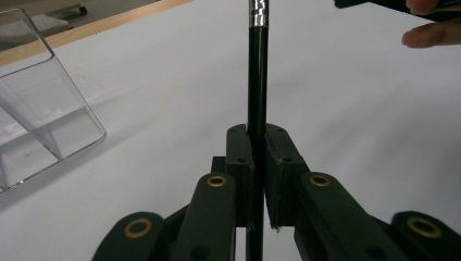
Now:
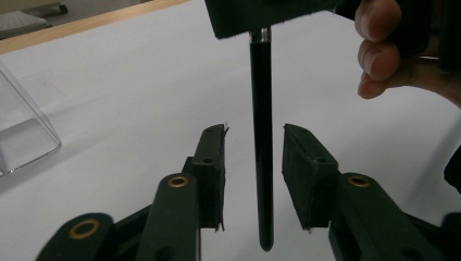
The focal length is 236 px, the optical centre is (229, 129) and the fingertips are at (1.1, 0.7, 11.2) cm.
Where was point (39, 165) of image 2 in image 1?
[89, 153]
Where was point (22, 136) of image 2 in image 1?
[71, 125]
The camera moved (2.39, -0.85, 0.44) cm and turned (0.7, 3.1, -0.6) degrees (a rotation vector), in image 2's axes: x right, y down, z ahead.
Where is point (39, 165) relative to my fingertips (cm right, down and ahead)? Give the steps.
In image 1: (89, 153)
Lens distortion: small
Corrected for the turn = (89, 153) rotated by (-0.7, -3.1, 0.6) degrees = (71, 155)
Disparity in x = 71 − 39 = 32 px
Pixels from centre = 71 − 229 = -158 px
Depth = (focal length × move right − pixels from centre × move ahead) ÷ disparity = (236 × 2.39 − (-158) × 0.44) ÷ 32 = (564.04 − (-69.52)) ÷ 32 = 633.56 ÷ 32 = 19.8 cm
Right of the camera ≈ -16.1 cm
Down from the camera ≈ 3.1 cm
Offset = (right, down, depth) − fingertips = (-16.1, 3.1, 19.8) − (1.1, 0.7, 11.2) = (-17.2, 2.4, 8.6) cm
Is that point where the fingertips would close? no
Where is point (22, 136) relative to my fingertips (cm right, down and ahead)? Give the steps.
In image 1: (71, 125)
Lens distortion: small
Corrected for the turn = (71, 125) rotated by (-0.7, -3.1, 0.6) degrees = (52, 126)
Disparity in x = 52 − 22 = 30 px
Pixels from centre = 52 − 229 = -177 px
Depth = (focal length × move right − pixels from centre × move ahead) ÷ disparity = (236 × 2.39 − (-177) × 0.44) ÷ 30 = (564.04 − (-77.88)) ÷ 30 = 641.92 ÷ 30 = 21.4 cm
Right of the camera ≈ -19.0 cm
Down from the camera ≈ 0.6 cm
Offset = (right, down, depth) − fingertips = (-19.0, 0.6, 21.4) − (1.1, 0.7, 11.2) = (-20.1, -0.1, 10.2) cm
Is that point where the fingertips would close? no
